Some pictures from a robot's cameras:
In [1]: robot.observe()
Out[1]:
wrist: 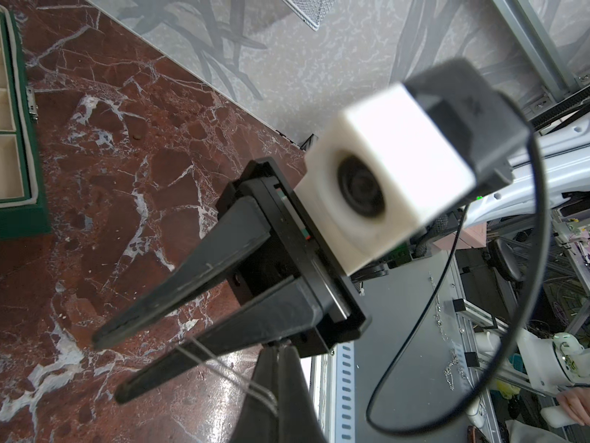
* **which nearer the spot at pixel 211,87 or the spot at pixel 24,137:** The spot at pixel 24,137
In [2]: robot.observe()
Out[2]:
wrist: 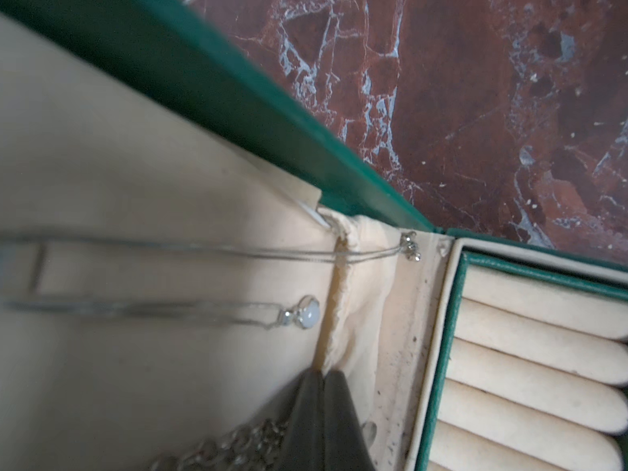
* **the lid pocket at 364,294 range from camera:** 4.0 inches
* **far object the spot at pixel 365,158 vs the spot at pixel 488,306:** The spot at pixel 365,158
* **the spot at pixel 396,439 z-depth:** 4.5 inches
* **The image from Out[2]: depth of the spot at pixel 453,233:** 4.5 inches
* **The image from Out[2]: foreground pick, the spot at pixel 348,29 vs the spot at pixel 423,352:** The spot at pixel 423,352
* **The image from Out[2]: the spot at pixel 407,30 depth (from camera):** 7.5 inches
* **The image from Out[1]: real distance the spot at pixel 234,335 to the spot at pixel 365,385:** 16.4 inches
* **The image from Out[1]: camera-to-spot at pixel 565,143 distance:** 11.2 inches
